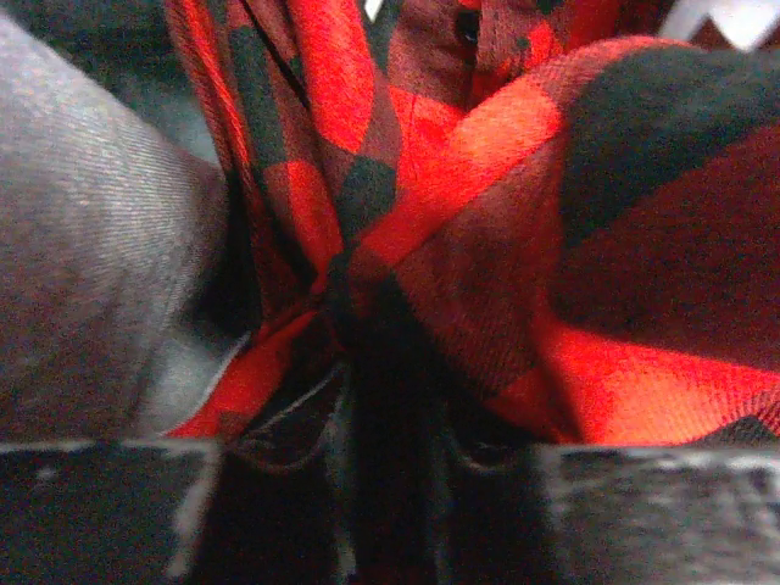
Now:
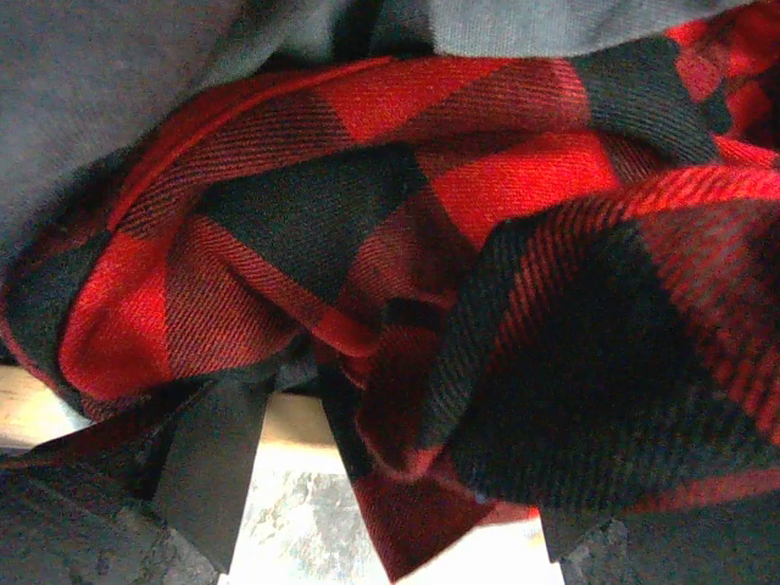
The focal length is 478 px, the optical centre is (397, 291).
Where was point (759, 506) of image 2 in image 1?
on the gripper
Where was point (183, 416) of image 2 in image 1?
on the gripper
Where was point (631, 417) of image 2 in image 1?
on the gripper
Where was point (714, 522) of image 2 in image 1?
on the gripper
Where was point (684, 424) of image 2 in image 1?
on the gripper
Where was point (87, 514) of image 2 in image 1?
on the gripper
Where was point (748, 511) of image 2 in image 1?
on the gripper
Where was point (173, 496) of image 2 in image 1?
on the gripper
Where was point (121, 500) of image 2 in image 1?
on the gripper
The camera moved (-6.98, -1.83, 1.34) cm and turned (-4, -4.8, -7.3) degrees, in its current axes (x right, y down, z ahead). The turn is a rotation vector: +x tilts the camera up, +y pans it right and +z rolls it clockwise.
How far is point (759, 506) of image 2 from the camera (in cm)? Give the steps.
Same point in image 1: it moves with the camera, so can't triangulate
Depth ~ 5.0 cm
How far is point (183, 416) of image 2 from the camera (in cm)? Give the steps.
Same point in image 1: it moves with the camera, so can't triangulate
Depth ~ 9.0 cm
